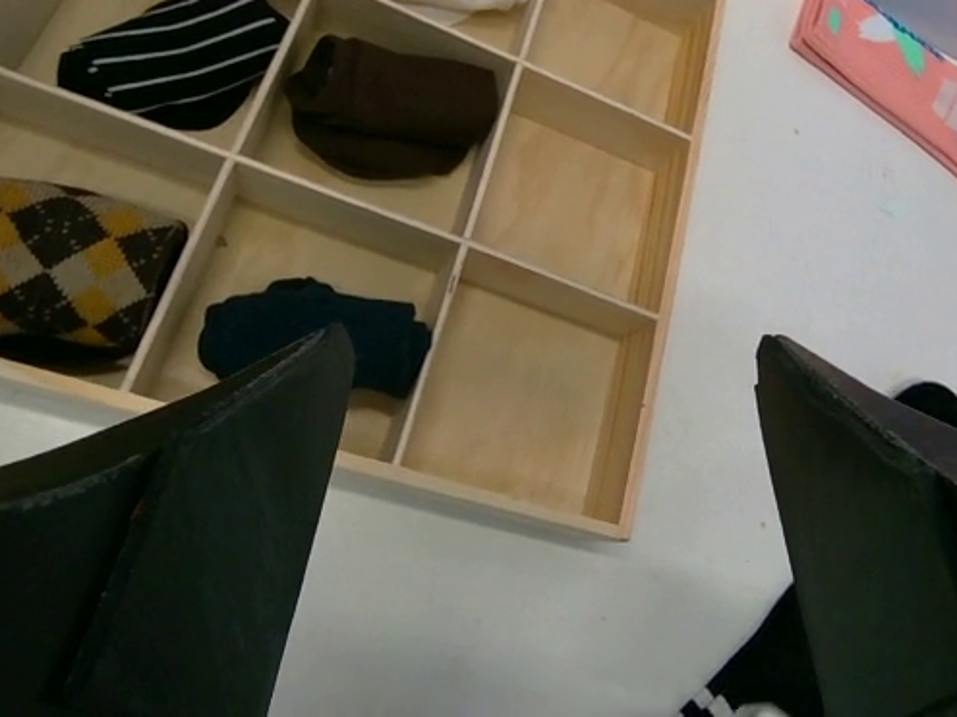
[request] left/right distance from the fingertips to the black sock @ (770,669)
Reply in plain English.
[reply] Around 109 millimeters to the right.
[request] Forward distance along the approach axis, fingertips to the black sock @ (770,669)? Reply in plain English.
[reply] I'd say 7 millimeters.
